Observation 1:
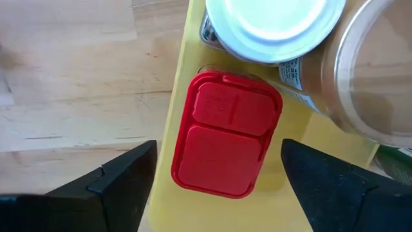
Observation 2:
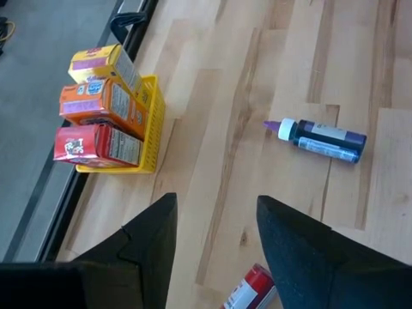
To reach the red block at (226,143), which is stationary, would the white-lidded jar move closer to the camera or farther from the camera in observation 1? farther
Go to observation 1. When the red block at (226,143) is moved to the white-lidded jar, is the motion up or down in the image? up
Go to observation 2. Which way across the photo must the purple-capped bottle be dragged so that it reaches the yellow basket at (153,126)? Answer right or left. left
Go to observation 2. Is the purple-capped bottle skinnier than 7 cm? yep
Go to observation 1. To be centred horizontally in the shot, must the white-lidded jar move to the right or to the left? left
